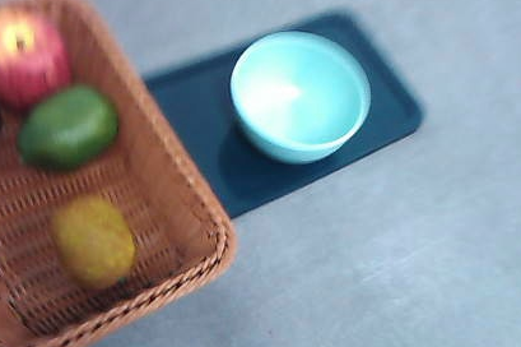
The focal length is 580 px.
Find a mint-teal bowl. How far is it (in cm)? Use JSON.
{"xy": [299, 93], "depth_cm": 56.3}
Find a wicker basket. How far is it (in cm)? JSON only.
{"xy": [171, 206], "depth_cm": 46.3}
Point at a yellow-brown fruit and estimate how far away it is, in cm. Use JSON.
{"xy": [94, 239], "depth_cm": 41.4}
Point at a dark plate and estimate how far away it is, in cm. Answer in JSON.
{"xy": [196, 103], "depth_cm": 55.1}
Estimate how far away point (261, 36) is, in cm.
60.4
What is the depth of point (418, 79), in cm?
62.0
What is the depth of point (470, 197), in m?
0.567
